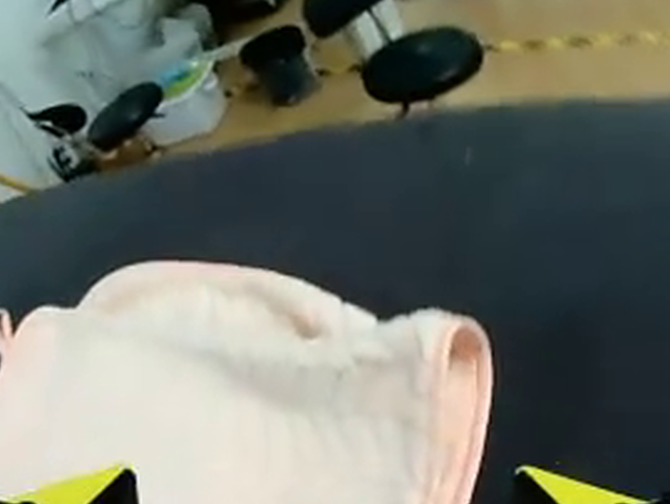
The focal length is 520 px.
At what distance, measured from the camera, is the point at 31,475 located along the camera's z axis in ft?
0.912

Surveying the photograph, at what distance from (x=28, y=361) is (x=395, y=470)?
305 mm

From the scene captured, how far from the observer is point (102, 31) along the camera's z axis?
7.266 feet

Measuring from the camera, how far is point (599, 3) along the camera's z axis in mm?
1718

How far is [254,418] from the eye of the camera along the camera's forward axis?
0.834 ft

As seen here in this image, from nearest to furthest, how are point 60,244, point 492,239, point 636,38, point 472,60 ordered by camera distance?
point 492,239 < point 60,244 < point 472,60 < point 636,38

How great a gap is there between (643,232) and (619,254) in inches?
0.87

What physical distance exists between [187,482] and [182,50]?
2.576 m

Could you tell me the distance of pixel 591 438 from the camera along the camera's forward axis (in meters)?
0.198

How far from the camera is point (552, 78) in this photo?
1.521 metres

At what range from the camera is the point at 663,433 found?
0.183m

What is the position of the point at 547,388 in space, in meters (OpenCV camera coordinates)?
(0.099, 0.062, 0.222)

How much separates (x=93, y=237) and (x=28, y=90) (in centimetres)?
208.6

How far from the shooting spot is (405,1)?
7.608 feet

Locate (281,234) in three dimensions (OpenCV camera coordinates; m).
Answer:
(-0.038, -0.013, 0.372)

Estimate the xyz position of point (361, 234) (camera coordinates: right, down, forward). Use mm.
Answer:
(17, -11, 339)

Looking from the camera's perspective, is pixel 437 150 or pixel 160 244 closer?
pixel 437 150

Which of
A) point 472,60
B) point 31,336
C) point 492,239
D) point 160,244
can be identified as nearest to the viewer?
point 492,239

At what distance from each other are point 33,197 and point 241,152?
0.402 m

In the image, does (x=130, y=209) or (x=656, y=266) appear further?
(x=130, y=209)

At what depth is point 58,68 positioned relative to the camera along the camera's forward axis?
217.9 cm

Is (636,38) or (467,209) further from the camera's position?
(636,38)

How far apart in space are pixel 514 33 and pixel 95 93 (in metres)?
1.964
